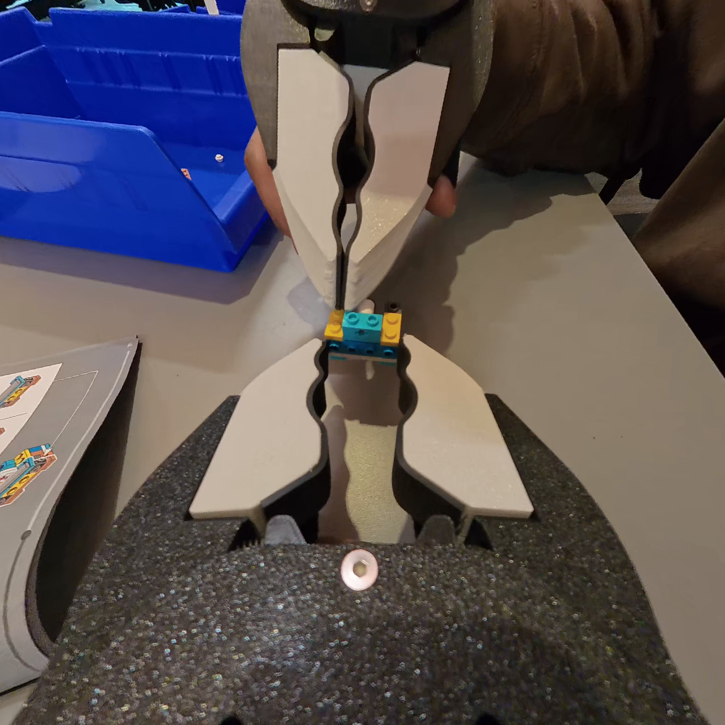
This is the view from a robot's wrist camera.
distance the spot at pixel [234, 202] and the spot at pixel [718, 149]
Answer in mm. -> The Euclidean distance from the spot at pixel [234, 202] to the spot at pixel [718, 149] measures 320 millimeters.
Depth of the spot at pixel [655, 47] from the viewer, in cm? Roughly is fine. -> The distance from the camera to the spot at pixel [655, 47] is 23 centimeters.
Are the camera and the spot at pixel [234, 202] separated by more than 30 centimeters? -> No.
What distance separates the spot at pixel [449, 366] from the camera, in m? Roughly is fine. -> The depth of the spot at pixel [449, 366] is 0.11 meters.
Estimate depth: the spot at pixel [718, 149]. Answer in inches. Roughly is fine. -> From the viewpoint of this photo, the spot at pixel [718, 149] is 8 inches away.
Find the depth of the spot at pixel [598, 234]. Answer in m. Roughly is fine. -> The spot at pixel [598, 234] is at a depth of 0.26 meters.
